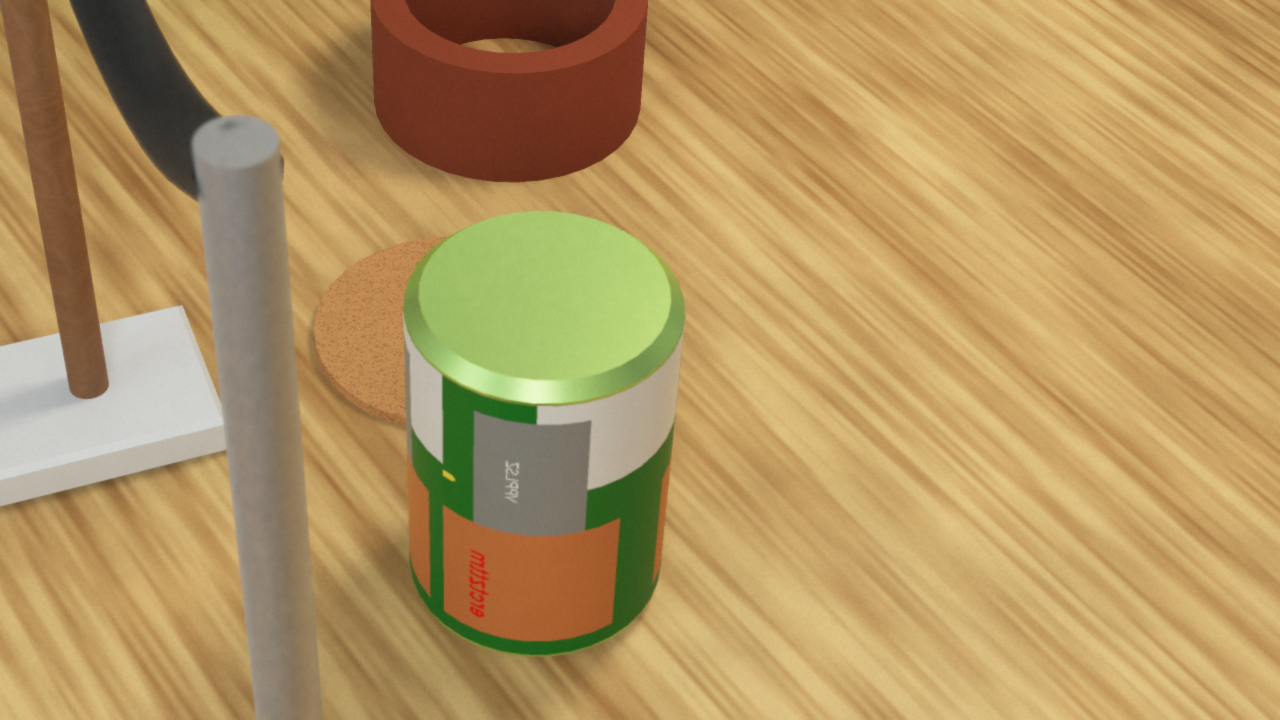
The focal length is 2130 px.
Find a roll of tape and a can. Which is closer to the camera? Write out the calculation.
Roll of tape: pixel (508, 93), depth ≈ 73.5 cm
Can: pixel (539, 429), depth ≈ 54.0 cm
Comparison: 54.0 < 73.5
Closer to the camera: can
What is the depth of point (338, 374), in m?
0.68
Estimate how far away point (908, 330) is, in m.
0.72
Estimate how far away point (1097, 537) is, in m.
0.66
